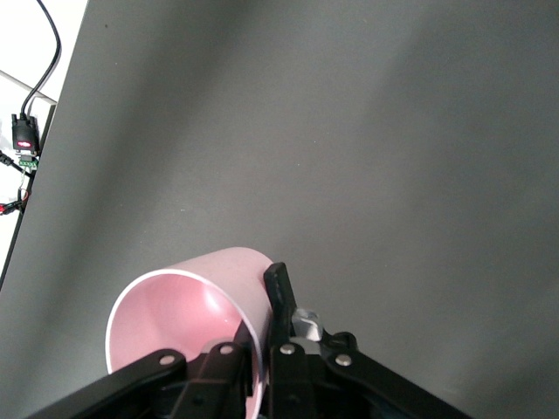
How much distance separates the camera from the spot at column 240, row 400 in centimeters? 11.7 cm.
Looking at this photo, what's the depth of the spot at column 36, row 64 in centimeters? 50.9 cm.
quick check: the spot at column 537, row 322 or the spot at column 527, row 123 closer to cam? The spot at column 527, row 123.
